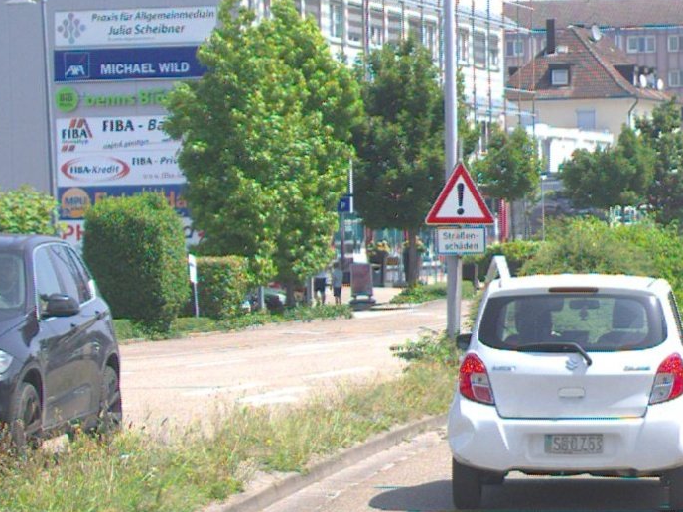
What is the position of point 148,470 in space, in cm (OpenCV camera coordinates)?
(-116, 129, 2054)

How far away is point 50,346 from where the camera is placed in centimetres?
2345

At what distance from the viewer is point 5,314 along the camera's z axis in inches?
933

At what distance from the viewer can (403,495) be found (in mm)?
22847

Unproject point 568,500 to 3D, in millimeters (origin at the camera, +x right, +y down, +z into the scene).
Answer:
(1490, 1600, 22290)

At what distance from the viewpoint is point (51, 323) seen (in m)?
23.8

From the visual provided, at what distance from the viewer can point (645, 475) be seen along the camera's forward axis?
835 inches

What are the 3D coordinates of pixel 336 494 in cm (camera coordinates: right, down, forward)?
(-3, 160, 2289)

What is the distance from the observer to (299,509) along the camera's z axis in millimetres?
21206

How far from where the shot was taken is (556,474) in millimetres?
21379

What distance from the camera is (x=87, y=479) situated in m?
18.6

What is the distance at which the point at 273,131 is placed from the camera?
78893 millimetres
